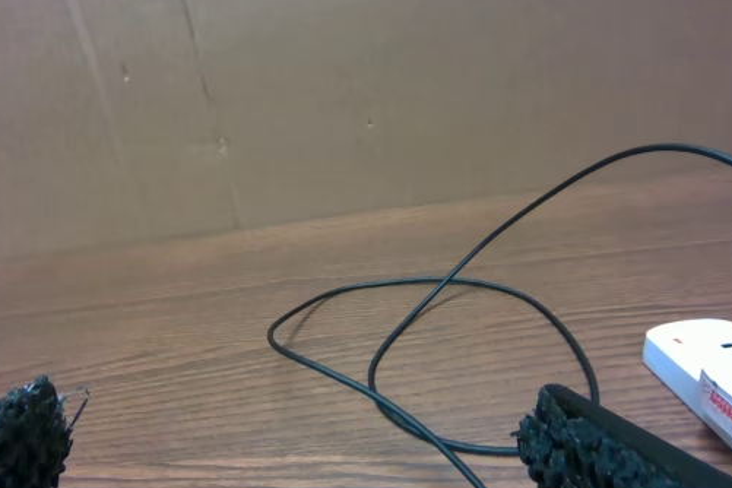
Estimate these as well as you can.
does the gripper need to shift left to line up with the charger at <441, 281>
no

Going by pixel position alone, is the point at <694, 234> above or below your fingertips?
above

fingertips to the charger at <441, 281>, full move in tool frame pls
right by 12.4 cm, down by 15.0 cm, forward by 30.8 cm

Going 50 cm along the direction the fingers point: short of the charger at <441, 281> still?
no

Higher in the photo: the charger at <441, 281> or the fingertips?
the charger at <441, 281>

